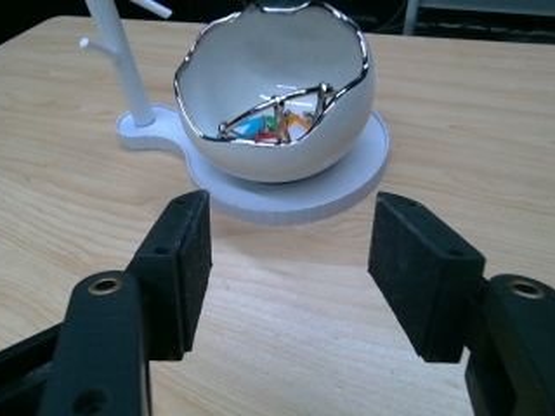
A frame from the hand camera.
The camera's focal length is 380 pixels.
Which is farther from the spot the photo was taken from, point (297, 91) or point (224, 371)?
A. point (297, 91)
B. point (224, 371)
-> A
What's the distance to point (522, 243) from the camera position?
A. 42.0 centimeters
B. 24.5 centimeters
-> B
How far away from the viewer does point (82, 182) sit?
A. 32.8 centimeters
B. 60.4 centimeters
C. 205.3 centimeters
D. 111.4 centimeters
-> A
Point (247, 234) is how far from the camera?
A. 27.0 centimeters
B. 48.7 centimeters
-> A
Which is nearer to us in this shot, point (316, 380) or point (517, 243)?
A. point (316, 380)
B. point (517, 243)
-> A
